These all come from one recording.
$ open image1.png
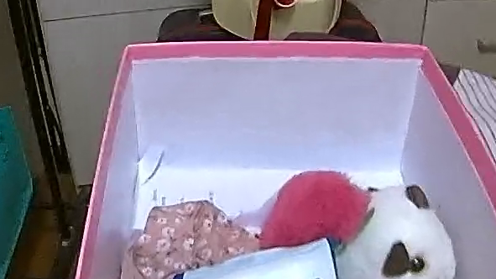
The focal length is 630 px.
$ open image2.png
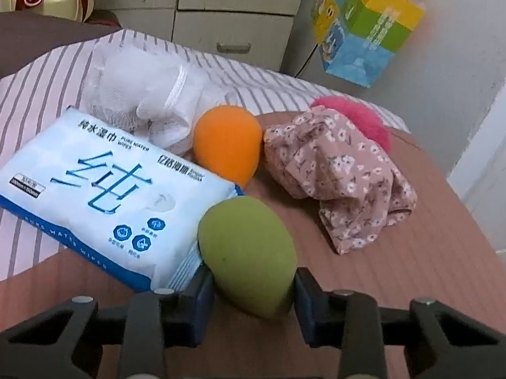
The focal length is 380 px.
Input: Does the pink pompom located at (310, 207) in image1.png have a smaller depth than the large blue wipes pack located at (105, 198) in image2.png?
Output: no
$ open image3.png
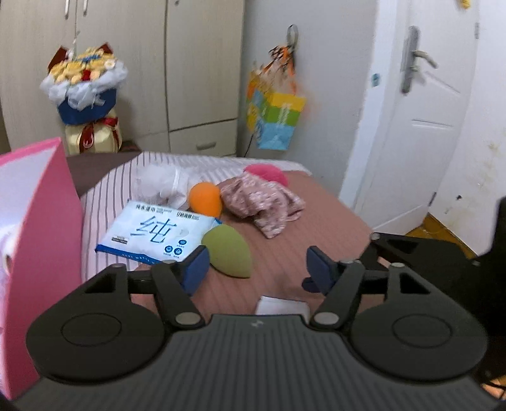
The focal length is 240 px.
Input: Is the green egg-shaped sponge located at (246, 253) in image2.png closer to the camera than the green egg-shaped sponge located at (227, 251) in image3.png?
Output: yes
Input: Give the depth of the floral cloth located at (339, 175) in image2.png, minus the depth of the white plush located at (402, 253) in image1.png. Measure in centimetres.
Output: -13.9
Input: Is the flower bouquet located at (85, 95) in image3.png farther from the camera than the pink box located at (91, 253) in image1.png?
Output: yes
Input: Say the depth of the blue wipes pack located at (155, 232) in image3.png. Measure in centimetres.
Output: 22.6
